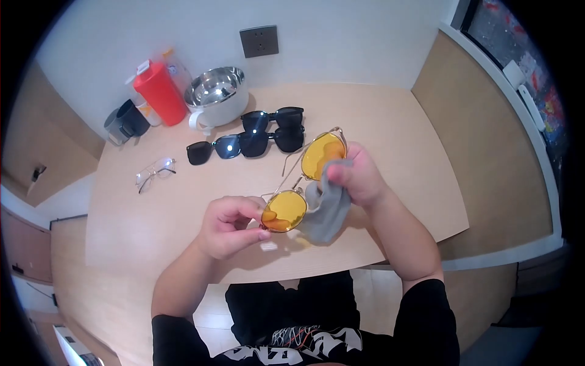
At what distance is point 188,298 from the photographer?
25.1cm

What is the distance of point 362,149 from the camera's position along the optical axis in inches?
8.96

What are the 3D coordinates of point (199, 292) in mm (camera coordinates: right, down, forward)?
(-156, 175, 277)

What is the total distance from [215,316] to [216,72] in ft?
5.60

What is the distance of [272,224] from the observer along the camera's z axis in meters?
0.22

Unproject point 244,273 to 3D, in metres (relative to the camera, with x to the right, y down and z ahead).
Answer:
(-0.080, 0.147, 0.324)

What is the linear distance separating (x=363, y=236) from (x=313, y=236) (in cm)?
11.6

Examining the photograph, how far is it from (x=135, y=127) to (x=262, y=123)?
16.86 inches

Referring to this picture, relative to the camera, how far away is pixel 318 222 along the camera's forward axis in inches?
10.35

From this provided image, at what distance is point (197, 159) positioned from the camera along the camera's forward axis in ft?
1.32

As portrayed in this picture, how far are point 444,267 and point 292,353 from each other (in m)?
0.50

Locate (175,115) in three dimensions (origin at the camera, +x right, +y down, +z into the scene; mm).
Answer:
(-319, -228, 431)

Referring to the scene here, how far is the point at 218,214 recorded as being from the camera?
0.711 feet

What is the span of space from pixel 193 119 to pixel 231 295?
501 mm

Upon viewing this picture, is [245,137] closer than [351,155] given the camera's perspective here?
No

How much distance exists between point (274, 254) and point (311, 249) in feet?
0.23

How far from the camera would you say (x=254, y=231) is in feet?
0.72

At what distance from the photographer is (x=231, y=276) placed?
321 mm

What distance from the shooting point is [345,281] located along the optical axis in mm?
566
